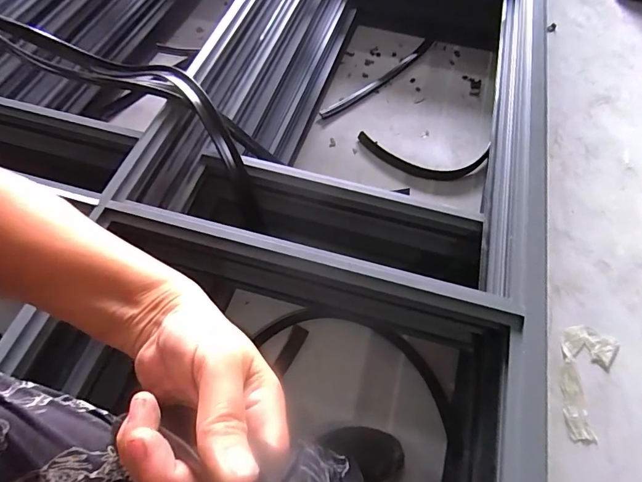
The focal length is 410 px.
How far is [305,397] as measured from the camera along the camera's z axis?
0.817 m

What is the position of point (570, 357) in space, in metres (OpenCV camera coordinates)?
(0.530, 0.247, 0.866)

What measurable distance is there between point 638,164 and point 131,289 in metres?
1.408

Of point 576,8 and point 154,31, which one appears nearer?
point 154,31

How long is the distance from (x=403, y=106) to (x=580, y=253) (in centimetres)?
64.3

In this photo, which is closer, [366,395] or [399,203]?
[399,203]

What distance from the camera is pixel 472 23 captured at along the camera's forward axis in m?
1.469

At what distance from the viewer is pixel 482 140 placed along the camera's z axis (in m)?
1.174

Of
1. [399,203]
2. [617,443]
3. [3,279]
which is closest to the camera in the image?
[3,279]

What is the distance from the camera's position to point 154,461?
17.4 centimetres

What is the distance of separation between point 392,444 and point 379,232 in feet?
1.259

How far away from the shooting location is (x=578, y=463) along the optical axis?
0.771 metres

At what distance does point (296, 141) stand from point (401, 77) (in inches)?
19.52

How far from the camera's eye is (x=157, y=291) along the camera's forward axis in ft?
0.825

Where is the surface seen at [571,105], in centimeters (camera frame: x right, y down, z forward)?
(80.2, -43.5, 130.5)

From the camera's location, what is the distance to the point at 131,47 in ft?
4.160

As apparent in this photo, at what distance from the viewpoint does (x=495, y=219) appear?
2.107ft

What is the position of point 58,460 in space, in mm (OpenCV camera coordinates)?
(-177, 148, 275)

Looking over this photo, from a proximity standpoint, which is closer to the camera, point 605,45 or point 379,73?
point 379,73

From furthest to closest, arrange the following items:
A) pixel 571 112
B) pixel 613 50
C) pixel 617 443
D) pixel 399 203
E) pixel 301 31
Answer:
pixel 613 50 → pixel 571 112 → pixel 301 31 → pixel 617 443 → pixel 399 203

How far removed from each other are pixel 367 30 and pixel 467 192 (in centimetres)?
75.8

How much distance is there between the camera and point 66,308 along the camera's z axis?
264 millimetres

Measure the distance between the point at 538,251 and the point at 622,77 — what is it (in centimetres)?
125.8
